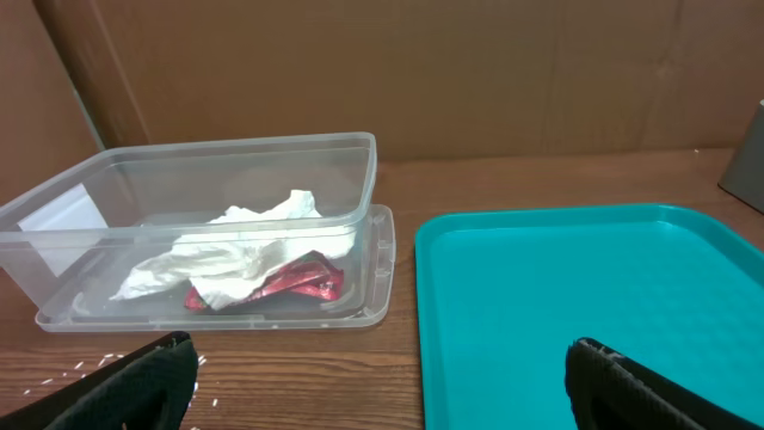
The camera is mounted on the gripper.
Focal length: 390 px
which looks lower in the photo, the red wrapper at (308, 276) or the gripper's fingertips The gripper's fingertips.
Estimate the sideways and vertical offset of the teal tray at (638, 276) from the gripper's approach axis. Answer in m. 0.227 m right and 0.128 m down.
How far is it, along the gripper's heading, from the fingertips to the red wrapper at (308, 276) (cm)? 21.5 cm.
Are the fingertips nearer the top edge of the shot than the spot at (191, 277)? No.
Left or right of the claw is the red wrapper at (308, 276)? Left.
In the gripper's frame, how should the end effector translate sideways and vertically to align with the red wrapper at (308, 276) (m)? 0.067 m left and 0.128 m down.
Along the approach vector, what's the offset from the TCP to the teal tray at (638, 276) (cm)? 21.5 cm.
